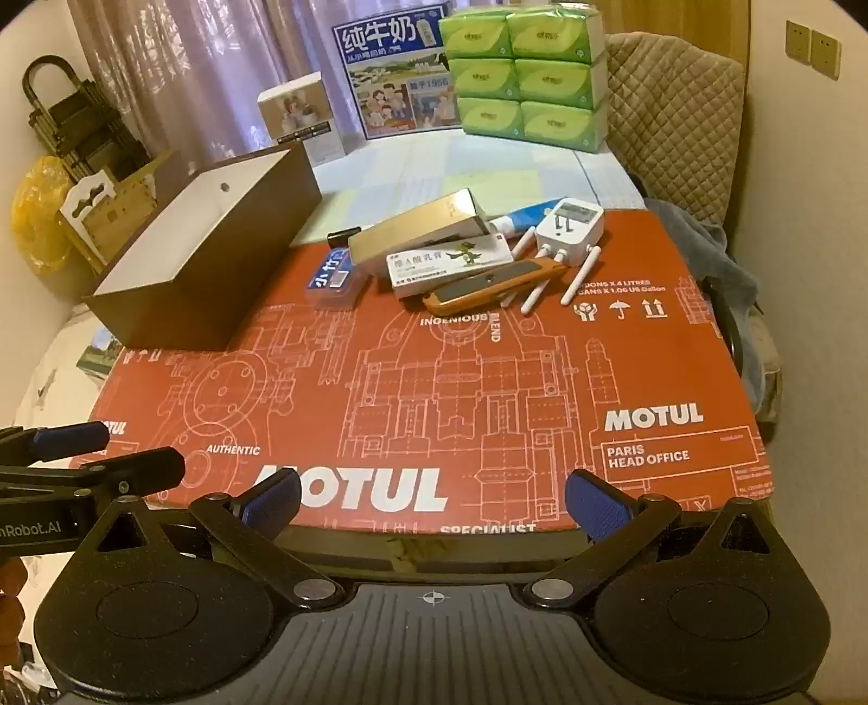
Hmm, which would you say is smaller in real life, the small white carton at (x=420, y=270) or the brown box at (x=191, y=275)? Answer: The small white carton.
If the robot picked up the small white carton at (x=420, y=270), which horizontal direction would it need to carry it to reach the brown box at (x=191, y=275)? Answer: Left.
